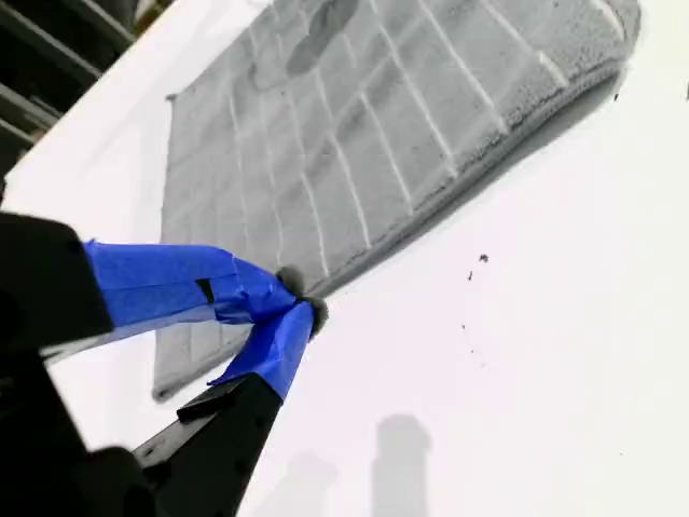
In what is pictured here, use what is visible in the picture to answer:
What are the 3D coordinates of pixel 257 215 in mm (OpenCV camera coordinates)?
(-50, -24, 276)

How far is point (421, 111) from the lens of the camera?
0.733ft

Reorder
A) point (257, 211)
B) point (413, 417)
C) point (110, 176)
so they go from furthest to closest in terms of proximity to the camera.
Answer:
1. point (110, 176)
2. point (257, 211)
3. point (413, 417)

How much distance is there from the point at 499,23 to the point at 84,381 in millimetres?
329

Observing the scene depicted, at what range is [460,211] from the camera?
19.3 centimetres

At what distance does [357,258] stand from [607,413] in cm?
11.2

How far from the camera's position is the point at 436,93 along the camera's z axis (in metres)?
0.221

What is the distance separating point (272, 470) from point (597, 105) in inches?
7.53

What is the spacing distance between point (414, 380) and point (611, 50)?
137mm

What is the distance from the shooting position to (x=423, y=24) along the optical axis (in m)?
0.246

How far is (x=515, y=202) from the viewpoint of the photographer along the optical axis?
0.180m

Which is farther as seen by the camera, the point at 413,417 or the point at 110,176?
the point at 110,176

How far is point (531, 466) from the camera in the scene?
0.487 feet

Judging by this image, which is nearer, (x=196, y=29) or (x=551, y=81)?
(x=551, y=81)

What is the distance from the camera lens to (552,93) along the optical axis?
7.08 inches

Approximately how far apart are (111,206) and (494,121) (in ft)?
1.132

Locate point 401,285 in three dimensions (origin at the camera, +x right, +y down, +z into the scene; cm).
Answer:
(2.3, 1.1, 19.8)

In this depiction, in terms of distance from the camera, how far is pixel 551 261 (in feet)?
0.540

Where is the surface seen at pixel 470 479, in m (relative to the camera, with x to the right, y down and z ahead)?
(0.041, 0.071, 0.158)

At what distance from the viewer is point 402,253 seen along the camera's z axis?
0.203 meters

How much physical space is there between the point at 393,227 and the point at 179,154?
230 mm

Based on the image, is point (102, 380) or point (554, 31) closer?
point (554, 31)

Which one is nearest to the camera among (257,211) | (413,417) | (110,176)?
(413,417)
